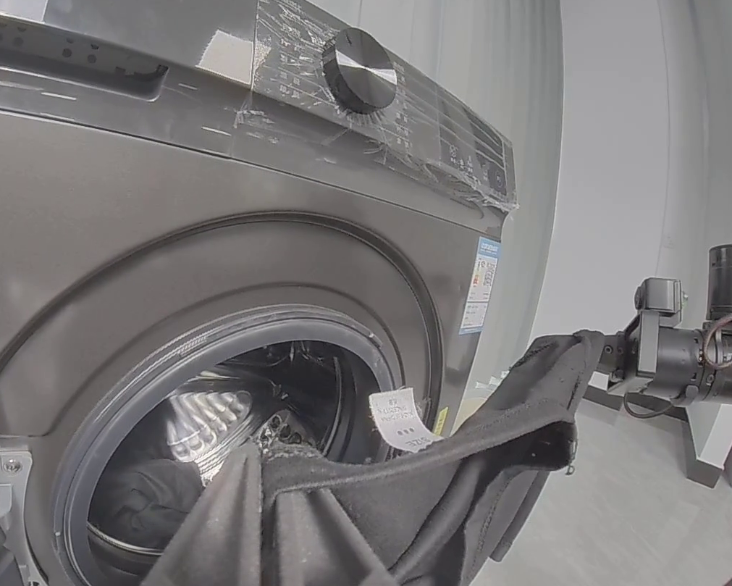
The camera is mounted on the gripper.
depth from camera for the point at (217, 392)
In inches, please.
approximately 22.8 in
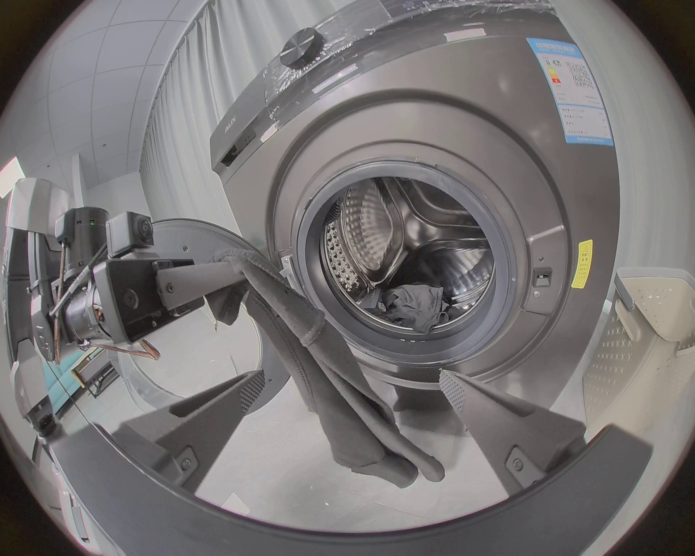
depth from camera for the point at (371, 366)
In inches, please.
approximately 14.5 in
